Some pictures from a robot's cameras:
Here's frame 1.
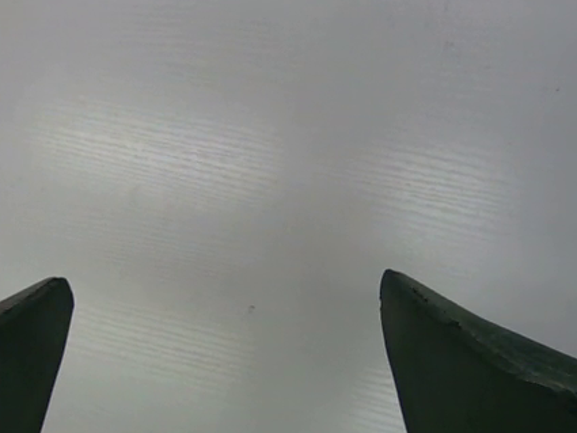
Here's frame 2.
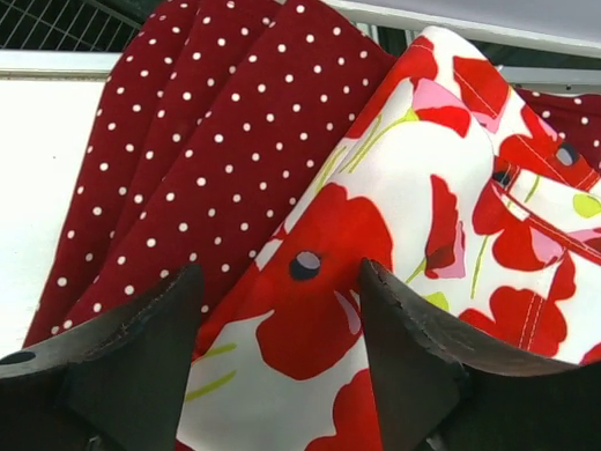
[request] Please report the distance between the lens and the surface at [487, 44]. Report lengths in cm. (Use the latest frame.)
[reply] 27.6 cm
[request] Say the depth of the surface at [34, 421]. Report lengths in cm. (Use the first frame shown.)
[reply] 11.8 cm
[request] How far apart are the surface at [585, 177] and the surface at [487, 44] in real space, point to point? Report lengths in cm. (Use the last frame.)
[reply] 11.9 cm
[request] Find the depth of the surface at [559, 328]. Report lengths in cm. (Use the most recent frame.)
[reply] 18.3 cm
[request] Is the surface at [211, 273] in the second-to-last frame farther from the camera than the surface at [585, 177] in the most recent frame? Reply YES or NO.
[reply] YES
